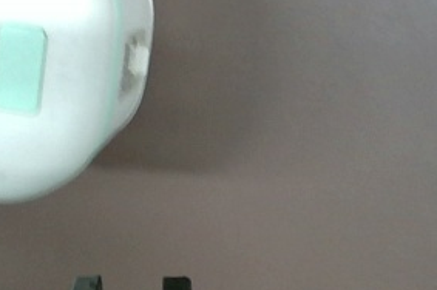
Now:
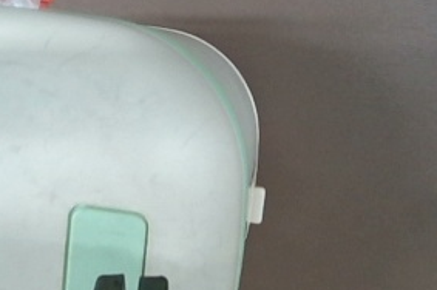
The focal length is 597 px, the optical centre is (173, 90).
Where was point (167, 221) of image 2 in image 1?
[59, 35]
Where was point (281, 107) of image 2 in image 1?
[175, 0]
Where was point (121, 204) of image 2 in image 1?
[30, 23]
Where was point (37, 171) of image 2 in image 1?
out of view
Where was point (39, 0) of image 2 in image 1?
out of view
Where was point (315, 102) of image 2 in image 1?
out of view
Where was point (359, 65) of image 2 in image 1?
out of view
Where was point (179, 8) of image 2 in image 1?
out of view
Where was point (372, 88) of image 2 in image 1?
out of view
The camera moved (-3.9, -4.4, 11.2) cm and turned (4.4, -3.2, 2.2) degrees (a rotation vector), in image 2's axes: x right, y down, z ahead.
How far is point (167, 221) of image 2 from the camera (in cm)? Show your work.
In image 1: (59, 35)
Lens distortion: small
Corrected for the turn = (59, 35) rotated by (-4.4, 3.2, -2.2) degrees = (92, 85)
Parallax in y = 85 - 221 = -136 px
Pixels from centre = 85 - 90 = -5 px
Depth = (focal length × move down - pixels from centre × move ahead) / parallax = (597 × (-4.4) - (-5) × 11.2) / (-136) = (-2626.8 - (-56)) / (-136) = -2570.8 / (-136) = 18.9 cm
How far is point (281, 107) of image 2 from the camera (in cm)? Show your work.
In image 1: (175, 0)
Lens distortion: small
Corrected for the turn = (175, 0) rotated by (-4.4, 3.2, -2.2) degrees = (206, 46)
Parallax in x = 206 - 281 = -75 px
Pixels from centre = 206 - 173 = 33 px
Depth = (focal length × move right - pixels from centre × move ahead) / parallax = (597 × (-3.9) - 33 × 11.2) / (-75) = (-2328.3 - 369.6) / (-75) = -2697.9 / (-75) = 36.0 cm
